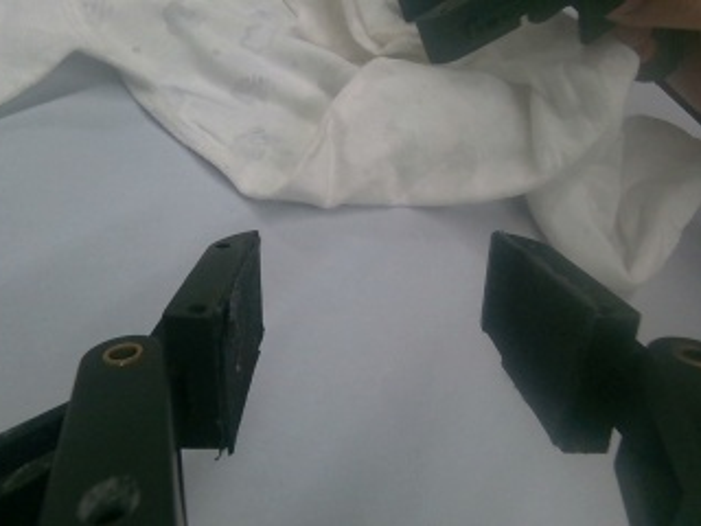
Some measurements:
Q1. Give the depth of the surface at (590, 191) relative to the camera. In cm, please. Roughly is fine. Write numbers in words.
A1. twenty-four centimetres

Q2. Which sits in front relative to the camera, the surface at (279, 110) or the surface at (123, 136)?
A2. the surface at (123, 136)

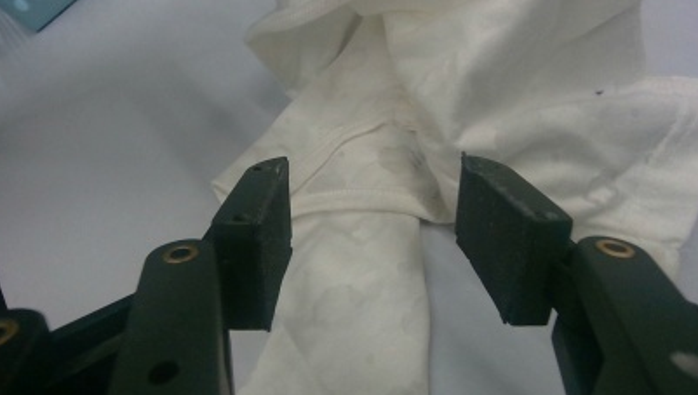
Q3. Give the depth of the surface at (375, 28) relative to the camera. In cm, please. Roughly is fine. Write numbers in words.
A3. nineteen centimetres

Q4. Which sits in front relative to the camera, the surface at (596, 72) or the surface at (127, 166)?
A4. the surface at (596, 72)

